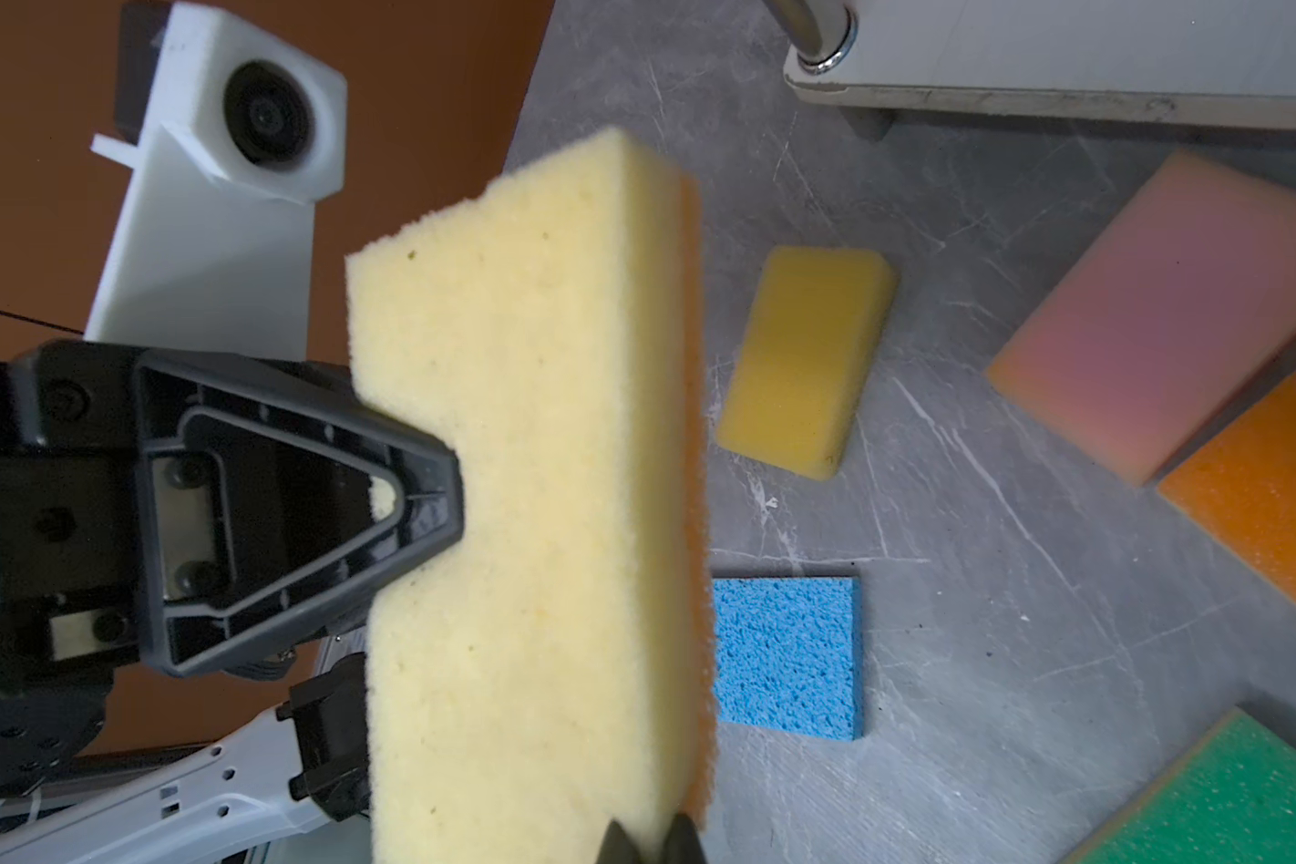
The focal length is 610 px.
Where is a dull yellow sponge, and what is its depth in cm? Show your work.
Location: (826, 292)
Endpoints: (745, 334), (866, 372)
Size in pixels = √((866 - 745)² + (372 - 334)²) = 127 px
True size ≈ 7.1 cm
Depth = focal length · true size / size in pixels = 610 · 7.1 / 127 = 34.1 cm
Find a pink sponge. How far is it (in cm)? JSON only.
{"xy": [1220, 257], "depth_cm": 22.1}
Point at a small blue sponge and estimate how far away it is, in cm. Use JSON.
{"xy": [783, 622], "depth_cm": 33.0}
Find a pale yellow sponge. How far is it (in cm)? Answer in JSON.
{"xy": [528, 306], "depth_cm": 9.5}
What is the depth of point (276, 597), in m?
0.122
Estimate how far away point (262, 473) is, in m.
0.134
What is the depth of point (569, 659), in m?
0.093
